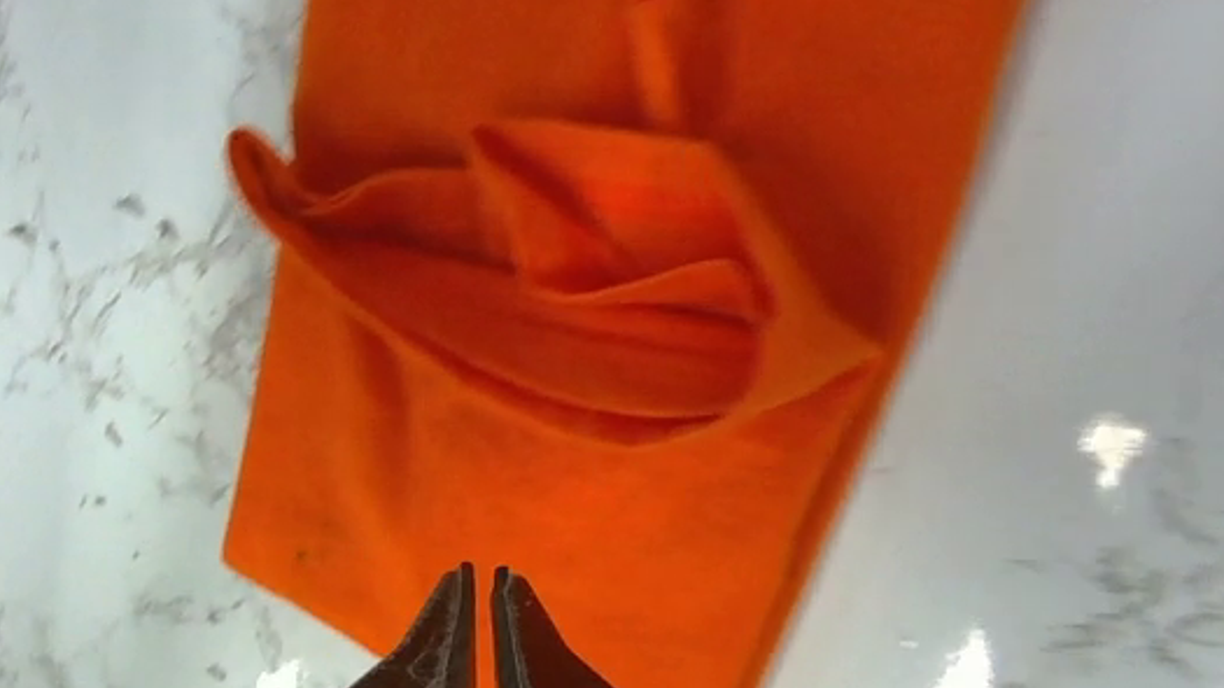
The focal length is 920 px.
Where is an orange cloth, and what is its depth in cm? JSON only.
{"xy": [609, 211], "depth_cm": 21.8}
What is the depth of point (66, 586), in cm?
40.6
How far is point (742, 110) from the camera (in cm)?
21.2
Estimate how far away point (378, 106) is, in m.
0.247
